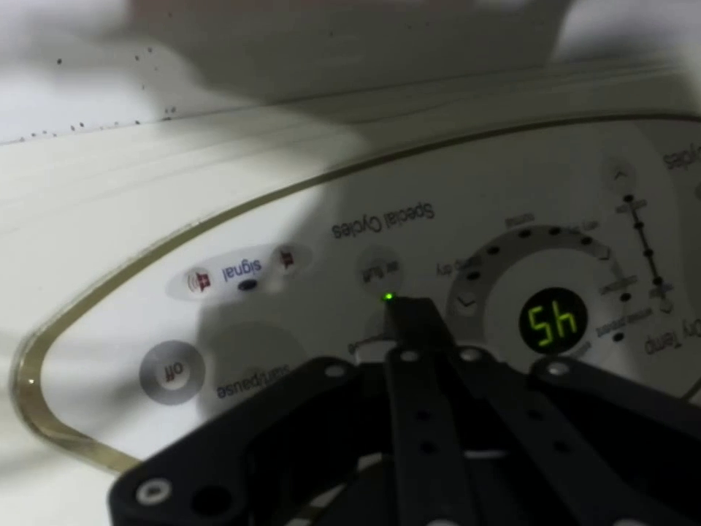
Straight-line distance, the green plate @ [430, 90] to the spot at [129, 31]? not found
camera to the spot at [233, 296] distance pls approximately 0.172 metres
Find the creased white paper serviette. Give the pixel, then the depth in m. no creased white paper serviette in view
